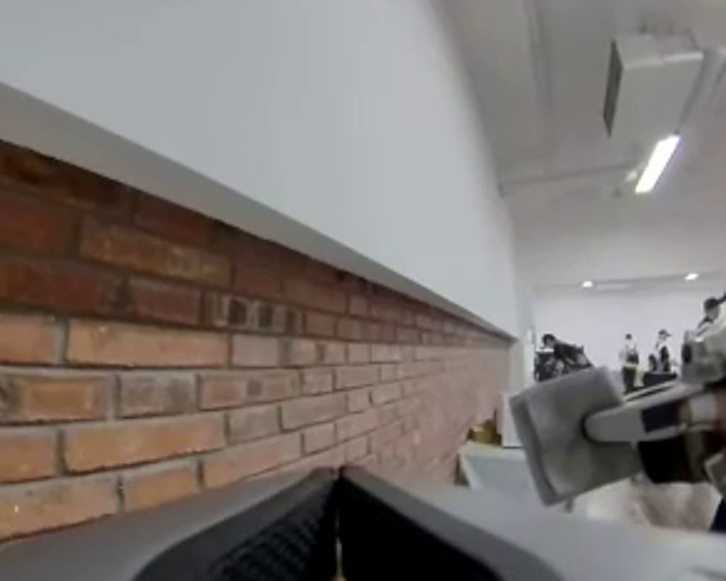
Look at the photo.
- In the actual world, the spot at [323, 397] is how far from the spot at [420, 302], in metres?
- 0.698 metres
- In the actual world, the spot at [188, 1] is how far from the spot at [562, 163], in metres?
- 3.911 metres
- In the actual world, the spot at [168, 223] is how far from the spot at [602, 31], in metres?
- 2.755 metres
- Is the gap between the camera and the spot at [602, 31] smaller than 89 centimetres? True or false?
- False
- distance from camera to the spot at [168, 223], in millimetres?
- 447 millimetres
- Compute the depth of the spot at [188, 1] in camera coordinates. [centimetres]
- 30.0 centimetres
